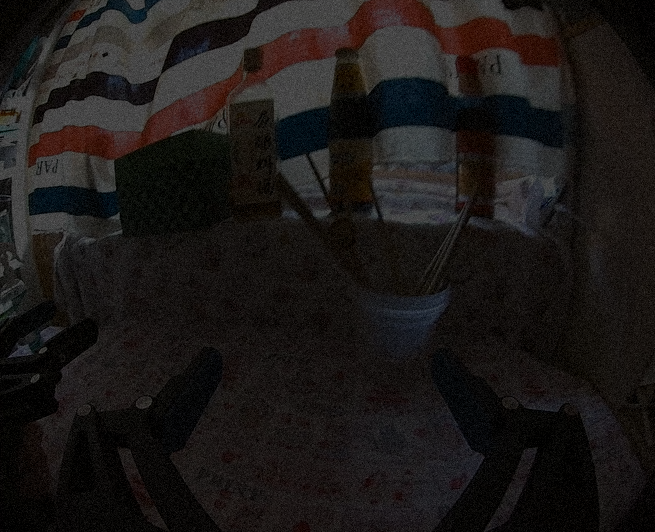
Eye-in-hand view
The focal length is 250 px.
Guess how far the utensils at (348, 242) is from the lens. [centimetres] 21cm
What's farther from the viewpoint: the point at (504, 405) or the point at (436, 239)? the point at (436, 239)
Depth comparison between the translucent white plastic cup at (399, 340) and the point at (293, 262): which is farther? the point at (293, 262)
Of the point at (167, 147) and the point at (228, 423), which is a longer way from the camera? the point at (167, 147)
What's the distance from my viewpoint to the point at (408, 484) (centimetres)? 13cm
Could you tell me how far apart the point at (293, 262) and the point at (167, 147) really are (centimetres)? 23cm
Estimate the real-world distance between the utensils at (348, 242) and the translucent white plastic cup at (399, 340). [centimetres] 10cm
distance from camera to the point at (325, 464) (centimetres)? 15cm
